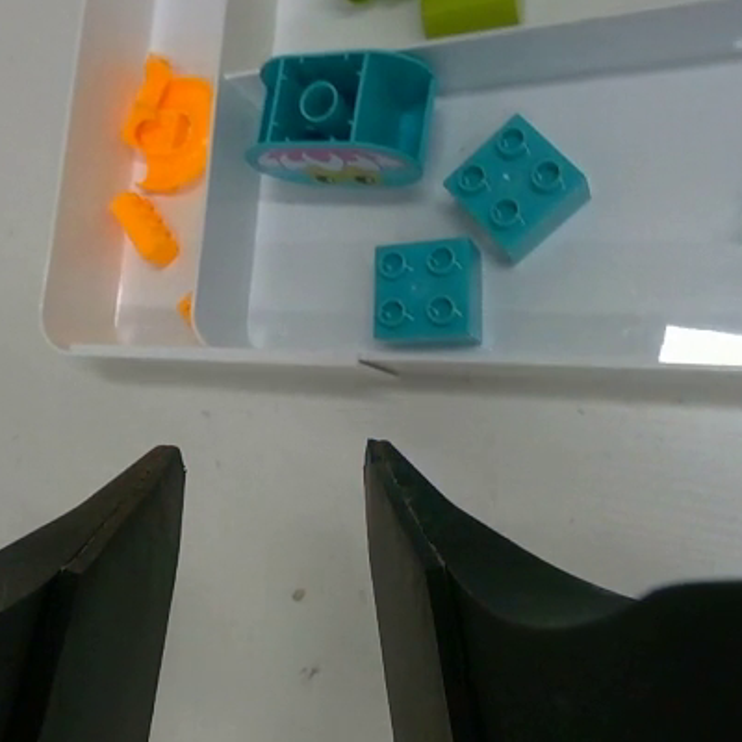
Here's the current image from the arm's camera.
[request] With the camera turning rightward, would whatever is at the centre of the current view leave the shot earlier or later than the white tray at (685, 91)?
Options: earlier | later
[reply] earlier
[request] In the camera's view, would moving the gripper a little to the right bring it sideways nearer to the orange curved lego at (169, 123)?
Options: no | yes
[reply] no
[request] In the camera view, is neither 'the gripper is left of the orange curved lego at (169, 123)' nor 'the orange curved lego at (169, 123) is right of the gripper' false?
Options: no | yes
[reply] no
